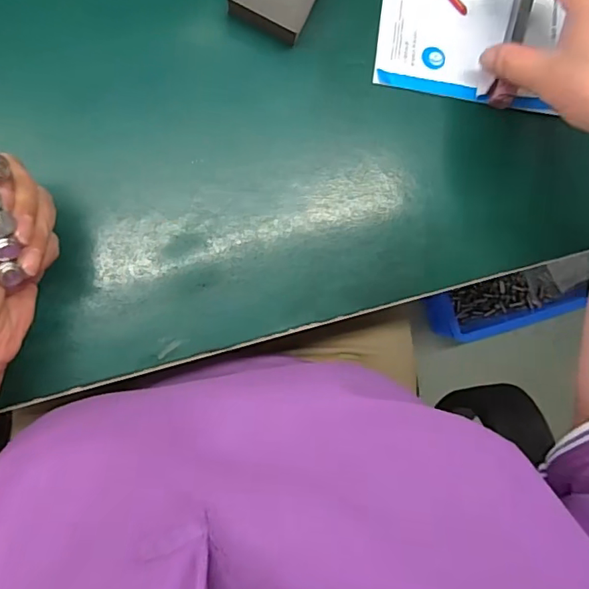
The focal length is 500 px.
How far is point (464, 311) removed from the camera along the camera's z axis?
1.14 meters

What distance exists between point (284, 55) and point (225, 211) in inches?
4.51

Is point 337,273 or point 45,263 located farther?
point 337,273

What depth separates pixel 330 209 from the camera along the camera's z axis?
1.083ft

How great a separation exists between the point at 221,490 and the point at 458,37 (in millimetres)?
326

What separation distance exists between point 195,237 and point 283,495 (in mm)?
161

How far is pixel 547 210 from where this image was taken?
0.34 meters

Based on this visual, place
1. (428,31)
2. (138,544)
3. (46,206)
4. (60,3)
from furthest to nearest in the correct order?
(428,31), (60,3), (46,206), (138,544)

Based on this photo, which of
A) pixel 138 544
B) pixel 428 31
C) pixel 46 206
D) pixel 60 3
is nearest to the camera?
pixel 138 544

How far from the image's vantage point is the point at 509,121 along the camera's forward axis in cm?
34.6

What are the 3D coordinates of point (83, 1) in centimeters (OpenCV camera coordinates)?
(-13.8, -19.2, 30.1)

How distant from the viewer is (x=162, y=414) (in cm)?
25.1

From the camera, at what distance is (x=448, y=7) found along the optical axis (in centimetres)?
34.5

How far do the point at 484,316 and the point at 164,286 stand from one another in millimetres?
948

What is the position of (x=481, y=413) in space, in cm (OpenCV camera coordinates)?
(17.1, 10.7, 49.6)

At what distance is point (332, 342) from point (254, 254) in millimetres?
213

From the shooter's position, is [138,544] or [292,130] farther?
[292,130]

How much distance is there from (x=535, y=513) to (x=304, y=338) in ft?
1.02

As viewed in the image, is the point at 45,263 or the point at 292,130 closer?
the point at 45,263

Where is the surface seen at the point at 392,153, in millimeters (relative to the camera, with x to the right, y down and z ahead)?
(66, -97, 340)

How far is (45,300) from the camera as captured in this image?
0.30 meters

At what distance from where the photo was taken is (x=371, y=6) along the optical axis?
33.6 centimetres

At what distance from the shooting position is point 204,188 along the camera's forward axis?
0.32 metres
